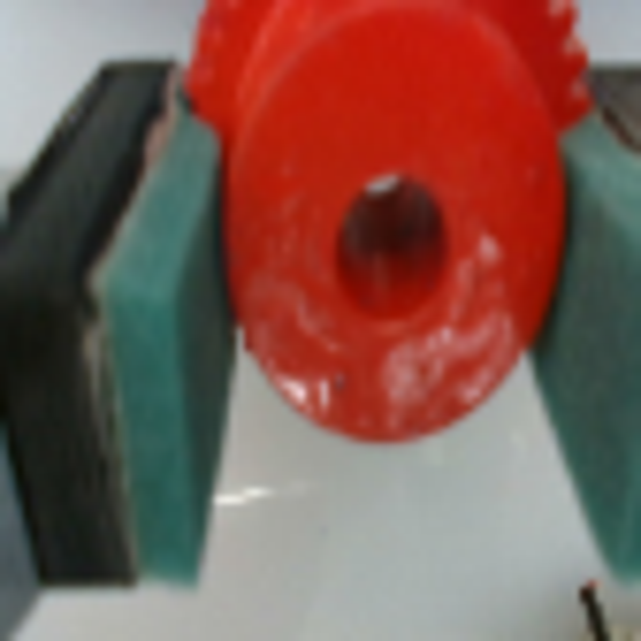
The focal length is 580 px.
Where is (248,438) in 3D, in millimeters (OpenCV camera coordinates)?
(-38, 59, 284)

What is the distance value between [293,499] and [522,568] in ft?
0.48

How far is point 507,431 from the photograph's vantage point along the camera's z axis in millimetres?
290

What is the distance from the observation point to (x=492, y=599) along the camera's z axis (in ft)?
1.07

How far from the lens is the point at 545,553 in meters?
0.32

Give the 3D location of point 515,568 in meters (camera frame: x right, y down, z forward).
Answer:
(0.115, 0.149, 0.320)

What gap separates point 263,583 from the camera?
0.32 meters

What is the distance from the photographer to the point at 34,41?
0.24 meters

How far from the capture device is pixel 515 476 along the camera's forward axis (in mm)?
300

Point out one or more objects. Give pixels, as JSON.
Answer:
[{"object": "red gear", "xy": [377, 209]}]

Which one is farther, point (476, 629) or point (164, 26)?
point (476, 629)

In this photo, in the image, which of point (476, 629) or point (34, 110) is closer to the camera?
point (34, 110)

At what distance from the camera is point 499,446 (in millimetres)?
293

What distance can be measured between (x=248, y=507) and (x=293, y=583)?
2.39 inches

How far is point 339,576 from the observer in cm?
31.7

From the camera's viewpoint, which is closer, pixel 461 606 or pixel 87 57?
pixel 87 57

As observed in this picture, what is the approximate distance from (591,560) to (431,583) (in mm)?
103

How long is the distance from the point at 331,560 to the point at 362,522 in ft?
0.10
